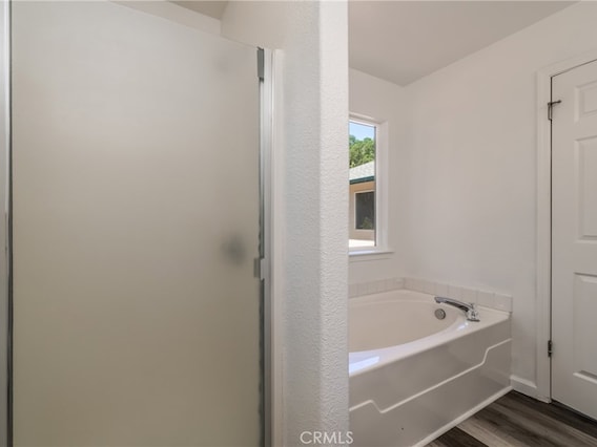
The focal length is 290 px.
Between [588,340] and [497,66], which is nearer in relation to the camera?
[588,340]

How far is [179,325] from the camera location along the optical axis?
3.11ft

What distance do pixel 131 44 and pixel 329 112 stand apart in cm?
61

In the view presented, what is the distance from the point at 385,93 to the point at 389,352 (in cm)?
211

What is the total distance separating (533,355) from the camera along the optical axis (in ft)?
5.99

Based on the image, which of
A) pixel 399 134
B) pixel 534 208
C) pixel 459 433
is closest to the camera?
pixel 459 433

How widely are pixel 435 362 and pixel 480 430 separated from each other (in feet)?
1.44

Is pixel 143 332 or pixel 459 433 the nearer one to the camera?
pixel 143 332

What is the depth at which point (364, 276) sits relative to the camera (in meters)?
2.45

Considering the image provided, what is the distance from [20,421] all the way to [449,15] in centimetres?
257

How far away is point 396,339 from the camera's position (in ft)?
7.69

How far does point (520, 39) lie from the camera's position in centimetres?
186

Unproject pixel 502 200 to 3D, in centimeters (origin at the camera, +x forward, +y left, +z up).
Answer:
(198, -141, 16)

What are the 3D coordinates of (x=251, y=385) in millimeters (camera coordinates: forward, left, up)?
(1074, 171, -596)

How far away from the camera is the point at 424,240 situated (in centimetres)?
250

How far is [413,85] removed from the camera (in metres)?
2.55

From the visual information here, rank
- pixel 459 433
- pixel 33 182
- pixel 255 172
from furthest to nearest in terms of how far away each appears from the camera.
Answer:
pixel 459 433, pixel 255 172, pixel 33 182

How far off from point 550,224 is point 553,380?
0.95m

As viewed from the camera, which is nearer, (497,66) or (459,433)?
(459,433)

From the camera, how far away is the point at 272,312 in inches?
43.1

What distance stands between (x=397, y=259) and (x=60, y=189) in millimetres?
2443

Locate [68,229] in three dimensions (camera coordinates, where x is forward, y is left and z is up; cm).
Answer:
(81, 63, -2)

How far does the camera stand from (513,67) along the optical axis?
191 cm
